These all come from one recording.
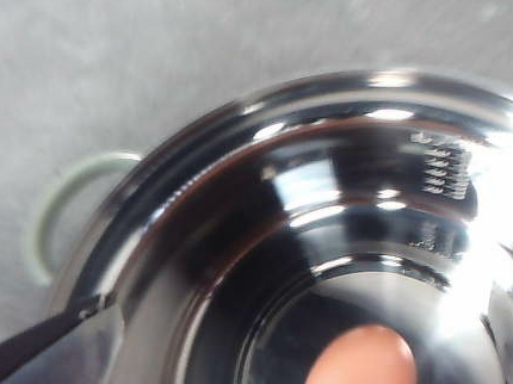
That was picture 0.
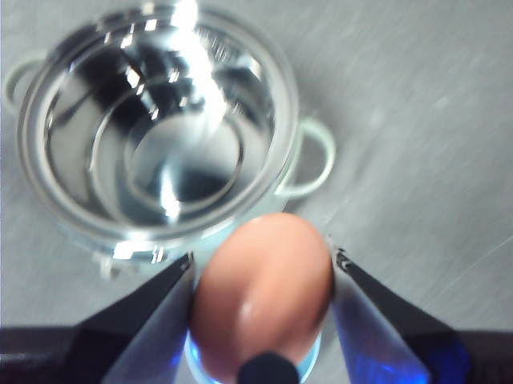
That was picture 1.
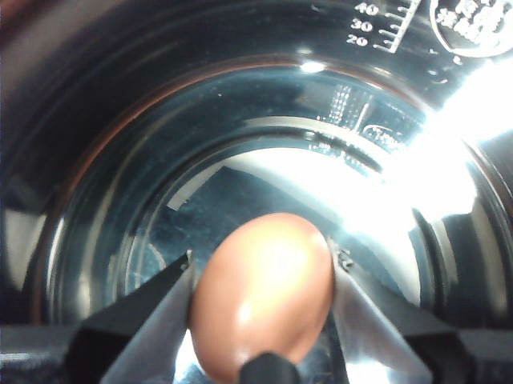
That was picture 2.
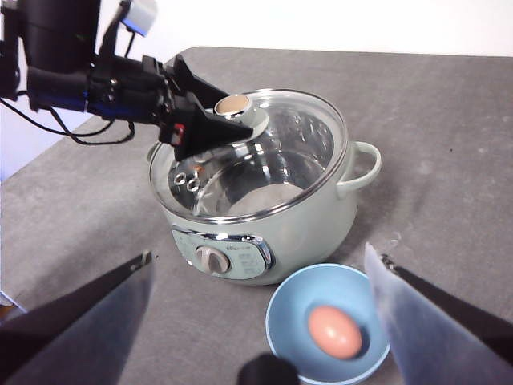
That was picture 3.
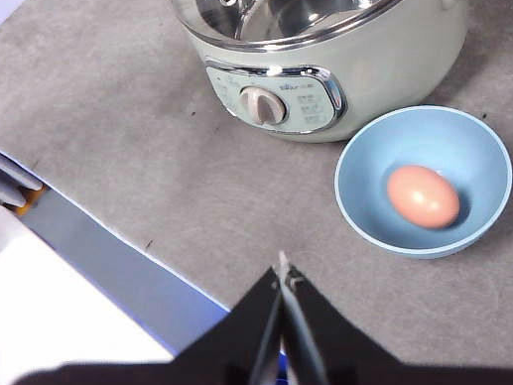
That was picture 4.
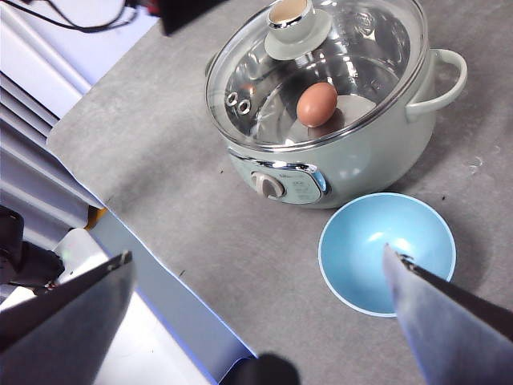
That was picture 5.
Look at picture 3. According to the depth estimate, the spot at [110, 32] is 335 mm from the camera.
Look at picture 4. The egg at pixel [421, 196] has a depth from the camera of 324 mm.
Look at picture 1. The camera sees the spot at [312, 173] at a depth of 429 mm.
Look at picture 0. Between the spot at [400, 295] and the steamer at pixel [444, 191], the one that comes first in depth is the steamer at pixel [444, 191].
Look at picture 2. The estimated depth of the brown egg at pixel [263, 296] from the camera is 102 mm.
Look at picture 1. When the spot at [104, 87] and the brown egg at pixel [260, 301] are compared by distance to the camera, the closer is the brown egg at pixel [260, 301].
